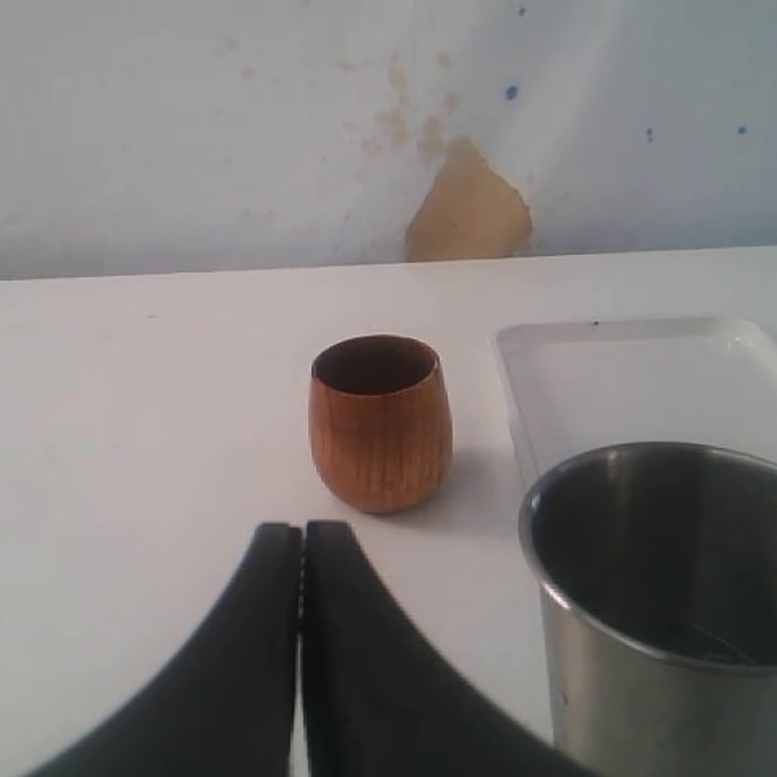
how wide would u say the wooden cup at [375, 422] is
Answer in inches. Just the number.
2.8
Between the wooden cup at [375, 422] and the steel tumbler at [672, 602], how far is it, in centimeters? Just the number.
14.7
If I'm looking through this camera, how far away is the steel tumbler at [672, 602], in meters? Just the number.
0.282
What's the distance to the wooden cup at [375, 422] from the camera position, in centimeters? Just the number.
38.2
